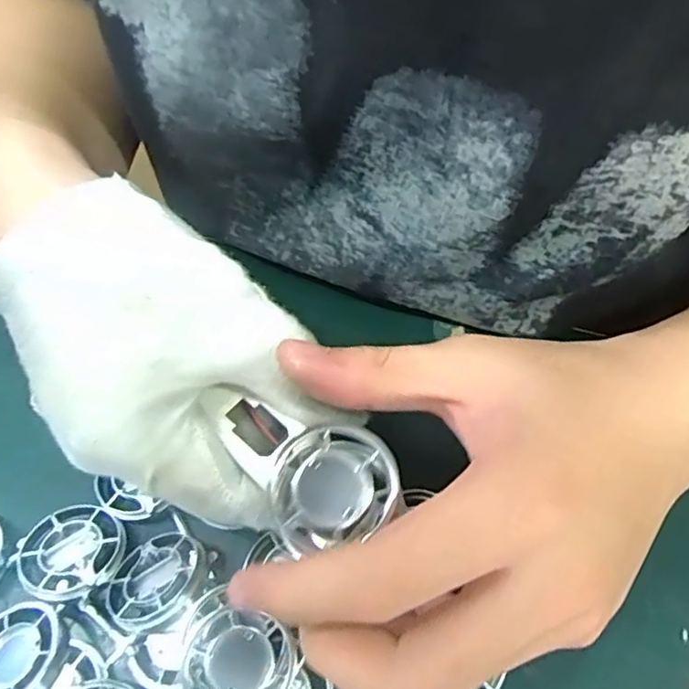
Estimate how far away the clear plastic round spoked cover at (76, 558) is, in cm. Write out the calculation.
Edge pixels: (15, 555), (124, 554)
True span ≈ 4.4 cm
Span in the image = sqrt((124 - 15)^2 + (555 - 554)^2) = 109 px
Focal length ≈ 620 px
Distance from the camera = focal length * true span / span in the image = 620 * 4.4 / 109 = 25.0 cm
